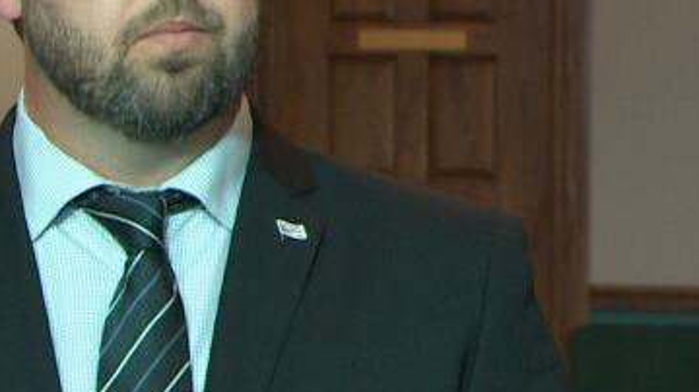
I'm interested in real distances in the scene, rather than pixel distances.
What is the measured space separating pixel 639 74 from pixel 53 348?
22.6 feet

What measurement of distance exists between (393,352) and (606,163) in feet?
22.4

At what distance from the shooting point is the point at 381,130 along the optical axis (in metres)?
8.93

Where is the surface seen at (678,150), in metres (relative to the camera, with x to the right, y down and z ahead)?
(1.04, -0.15, 8.71)

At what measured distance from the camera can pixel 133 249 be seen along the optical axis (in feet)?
6.40

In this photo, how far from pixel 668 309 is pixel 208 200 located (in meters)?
6.79

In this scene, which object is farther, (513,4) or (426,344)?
(513,4)

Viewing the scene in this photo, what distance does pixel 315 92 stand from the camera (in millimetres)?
8936

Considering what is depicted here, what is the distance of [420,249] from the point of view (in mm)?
2010

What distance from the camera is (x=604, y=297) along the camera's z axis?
8.68 metres

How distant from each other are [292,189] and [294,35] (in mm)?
6967

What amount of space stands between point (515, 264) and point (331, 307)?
0.14 metres

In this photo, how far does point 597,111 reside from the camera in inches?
344

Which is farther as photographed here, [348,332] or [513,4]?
[513,4]

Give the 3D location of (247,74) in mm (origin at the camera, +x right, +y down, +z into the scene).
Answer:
(-71, -85, 1908)

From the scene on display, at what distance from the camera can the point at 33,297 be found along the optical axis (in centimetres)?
193

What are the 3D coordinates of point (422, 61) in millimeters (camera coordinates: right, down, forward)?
(237, -440, 8902)

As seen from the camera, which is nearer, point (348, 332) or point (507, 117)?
point (348, 332)

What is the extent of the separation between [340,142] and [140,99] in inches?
279

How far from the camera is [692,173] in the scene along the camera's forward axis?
28.6 ft

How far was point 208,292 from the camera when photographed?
198 centimetres
